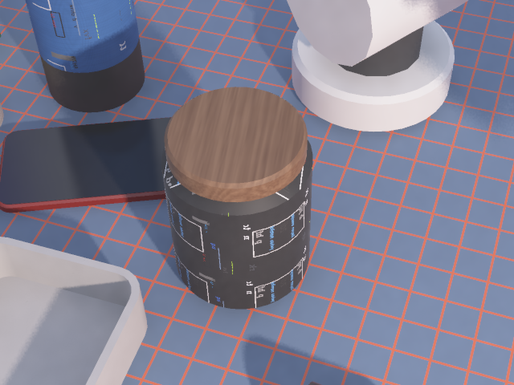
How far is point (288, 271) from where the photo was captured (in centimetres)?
53.6

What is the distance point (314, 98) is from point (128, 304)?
22.6cm

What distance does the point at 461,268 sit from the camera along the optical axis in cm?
57.1

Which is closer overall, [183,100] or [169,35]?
[183,100]

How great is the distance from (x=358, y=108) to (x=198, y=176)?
7.90 inches

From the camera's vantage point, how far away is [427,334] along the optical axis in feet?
1.768

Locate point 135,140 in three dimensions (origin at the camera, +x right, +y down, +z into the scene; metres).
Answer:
(-0.088, -0.038, 0.643)

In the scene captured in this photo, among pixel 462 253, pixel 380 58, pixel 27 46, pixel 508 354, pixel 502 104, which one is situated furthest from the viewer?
pixel 27 46

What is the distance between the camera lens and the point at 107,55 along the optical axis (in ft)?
2.100

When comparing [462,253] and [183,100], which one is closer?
[462,253]

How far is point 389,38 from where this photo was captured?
1.948 feet

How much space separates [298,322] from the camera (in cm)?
54.7

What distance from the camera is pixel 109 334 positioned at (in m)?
0.541

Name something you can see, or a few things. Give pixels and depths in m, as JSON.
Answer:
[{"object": "jar", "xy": [238, 196], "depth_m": 0.472}]

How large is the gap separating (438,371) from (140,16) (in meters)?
0.402

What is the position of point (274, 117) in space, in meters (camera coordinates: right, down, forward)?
(0.010, -0.042, 0.500)

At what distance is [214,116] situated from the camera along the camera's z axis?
50.1cm

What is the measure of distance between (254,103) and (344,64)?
13.2 centimetres
